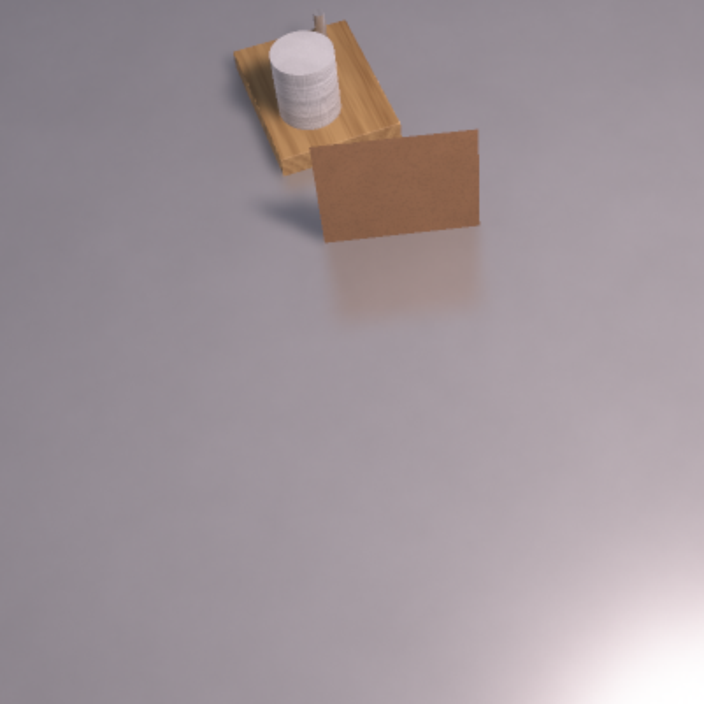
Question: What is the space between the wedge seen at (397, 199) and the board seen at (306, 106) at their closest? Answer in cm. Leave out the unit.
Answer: 3.9

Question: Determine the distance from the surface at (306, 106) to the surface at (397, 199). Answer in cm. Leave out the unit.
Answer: 9.4

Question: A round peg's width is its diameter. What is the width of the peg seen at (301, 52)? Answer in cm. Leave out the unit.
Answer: 4.0

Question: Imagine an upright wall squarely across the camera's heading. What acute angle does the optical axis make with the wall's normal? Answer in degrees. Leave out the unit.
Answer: 56

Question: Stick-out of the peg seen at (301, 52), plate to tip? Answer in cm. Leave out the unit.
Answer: 4.8

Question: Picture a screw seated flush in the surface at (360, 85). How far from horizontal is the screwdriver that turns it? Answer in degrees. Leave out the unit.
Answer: 90

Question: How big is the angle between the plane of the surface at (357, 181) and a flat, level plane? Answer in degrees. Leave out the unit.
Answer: 90

